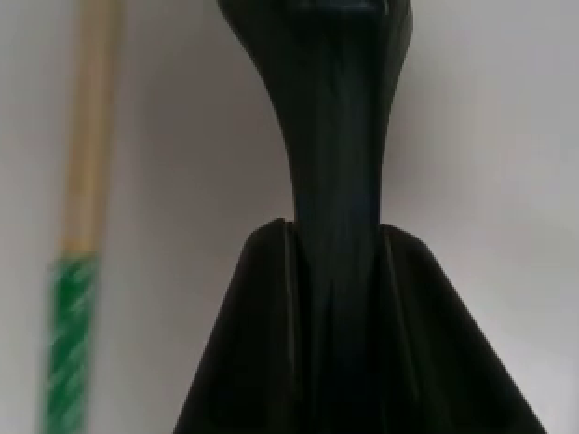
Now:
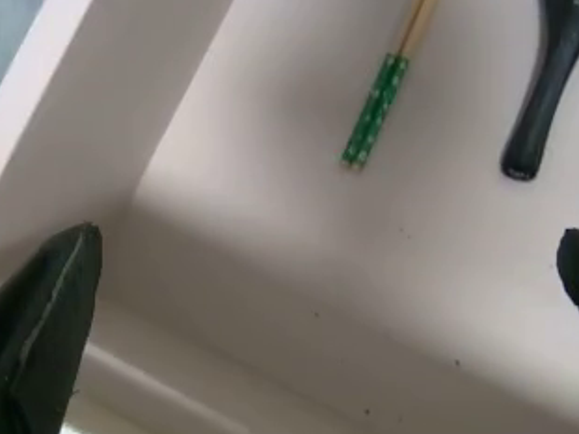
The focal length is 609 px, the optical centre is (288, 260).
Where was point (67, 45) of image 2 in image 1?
out of view
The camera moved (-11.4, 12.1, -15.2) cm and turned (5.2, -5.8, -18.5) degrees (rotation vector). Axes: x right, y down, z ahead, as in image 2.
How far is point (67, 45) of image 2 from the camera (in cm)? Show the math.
In image 1: out of view, so can't triangulate
Depth ≈ 24.9 cm
